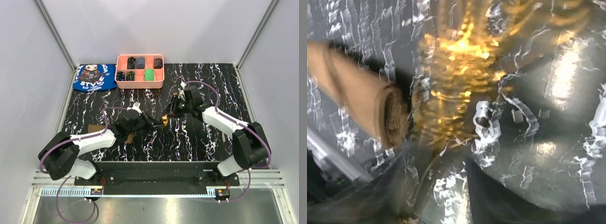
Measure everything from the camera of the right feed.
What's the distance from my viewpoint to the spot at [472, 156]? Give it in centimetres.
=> 29.3cm
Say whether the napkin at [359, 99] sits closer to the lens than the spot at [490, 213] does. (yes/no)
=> No
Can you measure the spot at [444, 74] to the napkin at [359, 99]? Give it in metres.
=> 0.143m
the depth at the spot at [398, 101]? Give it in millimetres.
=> 344mm
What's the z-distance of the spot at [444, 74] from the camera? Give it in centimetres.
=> 29.2cm
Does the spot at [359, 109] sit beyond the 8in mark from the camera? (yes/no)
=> Yes
